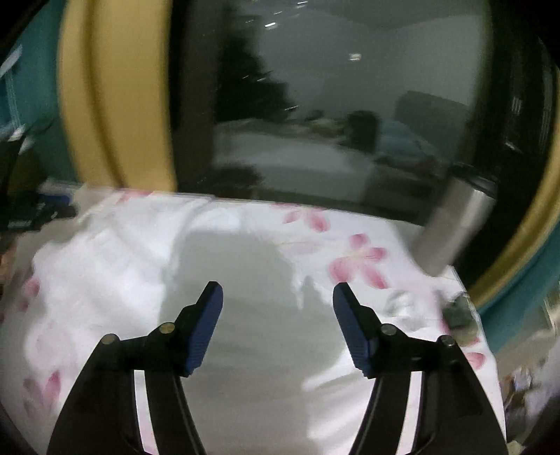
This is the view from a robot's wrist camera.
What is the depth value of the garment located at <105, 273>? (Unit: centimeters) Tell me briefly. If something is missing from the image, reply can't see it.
Approximately 18.7 cm.
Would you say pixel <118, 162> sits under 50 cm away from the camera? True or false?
True
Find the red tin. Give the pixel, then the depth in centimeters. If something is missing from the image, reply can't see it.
can't see it
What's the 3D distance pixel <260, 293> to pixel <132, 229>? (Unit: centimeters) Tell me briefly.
Best guess: 17.7 cm.
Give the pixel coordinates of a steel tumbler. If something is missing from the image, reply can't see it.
<455, 228>
